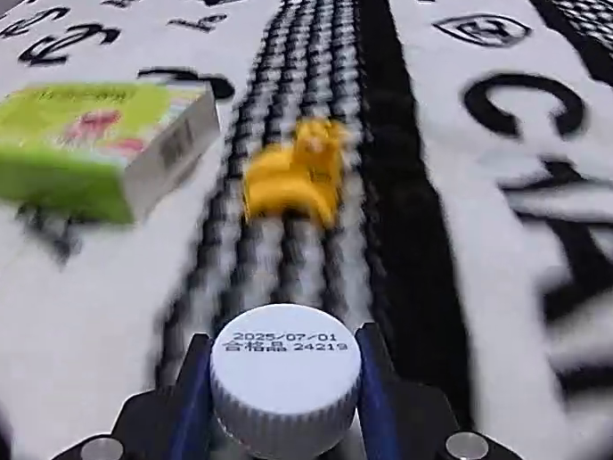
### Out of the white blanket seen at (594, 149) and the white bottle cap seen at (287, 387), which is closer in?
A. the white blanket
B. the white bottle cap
B

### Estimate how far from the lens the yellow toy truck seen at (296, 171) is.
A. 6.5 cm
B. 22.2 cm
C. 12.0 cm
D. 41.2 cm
B

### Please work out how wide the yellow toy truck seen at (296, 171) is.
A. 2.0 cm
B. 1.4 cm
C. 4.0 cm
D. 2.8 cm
C

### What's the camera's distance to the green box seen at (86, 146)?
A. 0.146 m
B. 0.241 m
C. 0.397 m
B

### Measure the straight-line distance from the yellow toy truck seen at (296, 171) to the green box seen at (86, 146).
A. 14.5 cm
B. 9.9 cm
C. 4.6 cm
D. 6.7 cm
B

